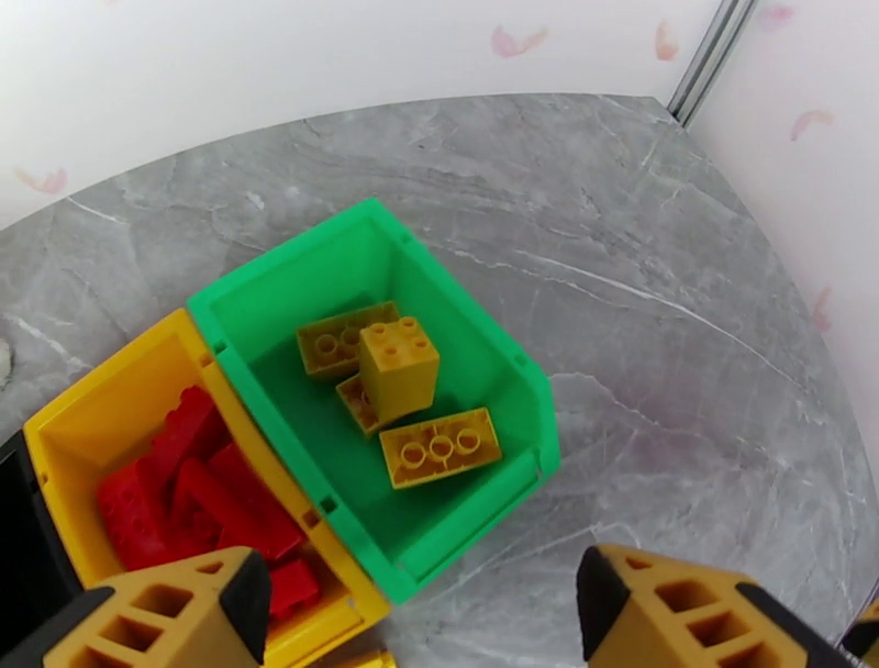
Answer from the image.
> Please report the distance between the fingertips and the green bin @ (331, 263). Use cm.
It's 20.0 cm.
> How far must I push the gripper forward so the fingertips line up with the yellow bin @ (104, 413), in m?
0.105 m along the approach axis.
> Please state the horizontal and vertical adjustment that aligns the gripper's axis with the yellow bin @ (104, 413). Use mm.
It's 176 mm left and 42 mm down in the gripper's frame.
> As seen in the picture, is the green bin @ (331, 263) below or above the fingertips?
In the picture, the green bin @ (331, 263) is above the fingertips.
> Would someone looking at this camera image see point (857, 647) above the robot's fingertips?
No.
